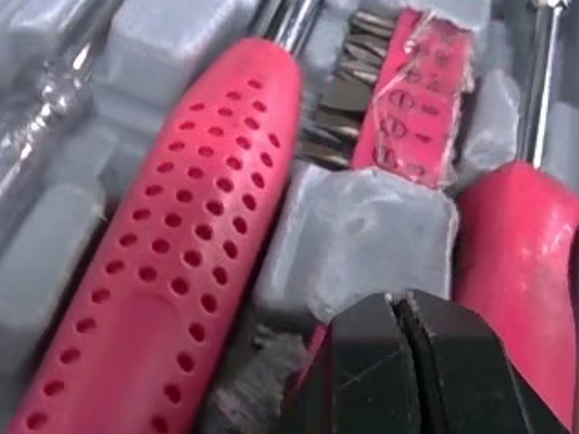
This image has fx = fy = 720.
Question: Can you estimate how far the spot at (195, 284) is from the spot at (255, 99) in meters? No need to be exact. Reply in plain English.
Answer: Close to 0.04 metres.

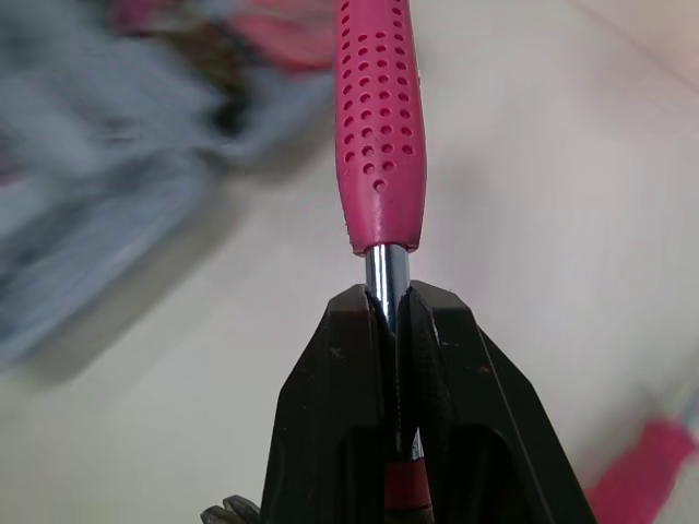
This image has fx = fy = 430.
Question: Can you estimate how far the spot at (135, 313) is from the spot at (345, 320) in meters? No need to be exact. Reply in plain English.
Answer: Close to 0.14 metres.

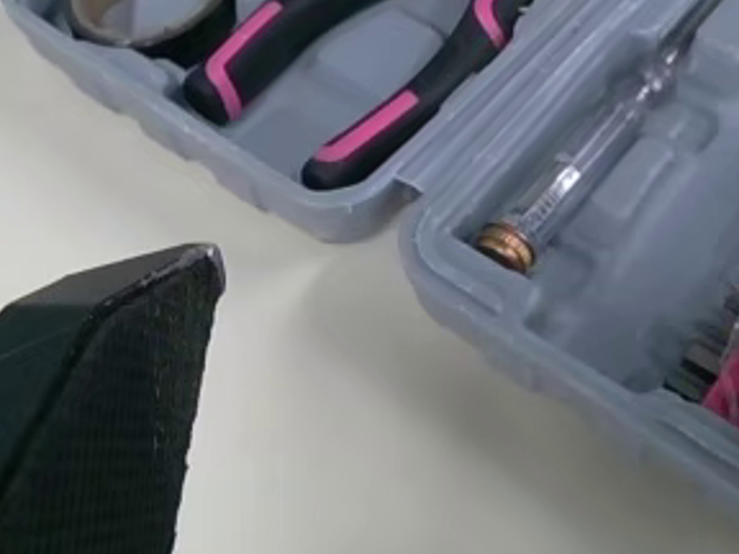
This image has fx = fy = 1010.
Question: Can you estimate how far the spot at (696, 83) is from the spot at (124, 44) in meters? No need to be exact. Reply in plain English.
Answer: Close to 0.14 metres.

